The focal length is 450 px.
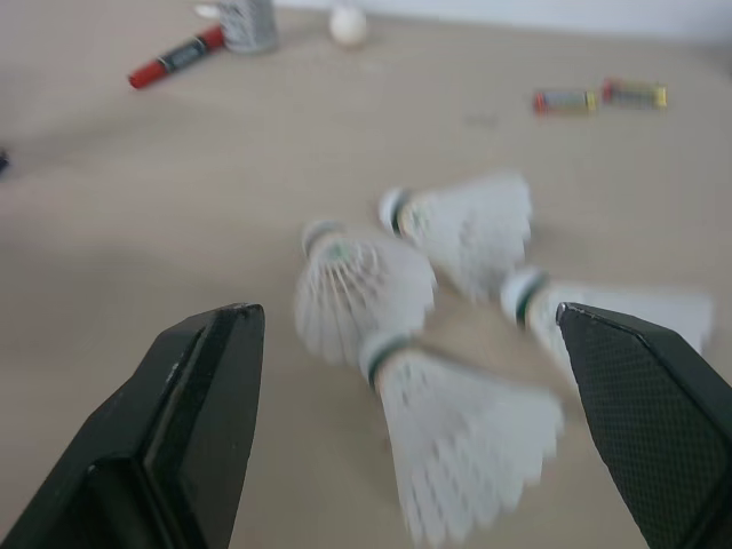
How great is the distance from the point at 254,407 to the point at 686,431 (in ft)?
0.241

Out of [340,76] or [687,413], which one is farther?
[340,76]

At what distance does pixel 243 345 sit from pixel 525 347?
16.2 centimetres

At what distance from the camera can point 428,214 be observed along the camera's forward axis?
239 millimetres

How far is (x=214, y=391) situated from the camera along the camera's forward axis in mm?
67

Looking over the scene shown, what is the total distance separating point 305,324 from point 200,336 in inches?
5.71

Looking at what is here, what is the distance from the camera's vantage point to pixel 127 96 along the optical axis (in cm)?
41.3

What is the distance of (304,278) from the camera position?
231 millimetres

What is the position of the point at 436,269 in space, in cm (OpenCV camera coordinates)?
(3.5, -0.3, 22.8)

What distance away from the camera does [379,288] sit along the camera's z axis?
21.5cm

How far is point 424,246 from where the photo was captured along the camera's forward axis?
0.236 m

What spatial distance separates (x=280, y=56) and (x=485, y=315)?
0.389 meters

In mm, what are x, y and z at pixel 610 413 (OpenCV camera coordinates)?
(45, 26, 82)

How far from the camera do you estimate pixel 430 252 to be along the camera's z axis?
23.3 cm

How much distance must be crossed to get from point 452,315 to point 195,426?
0.582ft

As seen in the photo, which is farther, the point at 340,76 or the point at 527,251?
the point at 340,76

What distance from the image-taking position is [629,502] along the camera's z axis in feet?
0.245

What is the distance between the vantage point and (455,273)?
221 mm

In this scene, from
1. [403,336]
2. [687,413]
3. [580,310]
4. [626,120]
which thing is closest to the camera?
[687,413]

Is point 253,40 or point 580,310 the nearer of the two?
point 580,310

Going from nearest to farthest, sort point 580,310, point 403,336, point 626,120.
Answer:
point 580,310
point 403,336
point 626,120

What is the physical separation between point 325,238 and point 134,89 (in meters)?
0.312

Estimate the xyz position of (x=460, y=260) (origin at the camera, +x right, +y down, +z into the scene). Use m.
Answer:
(0.046, -0.008, 0.219)
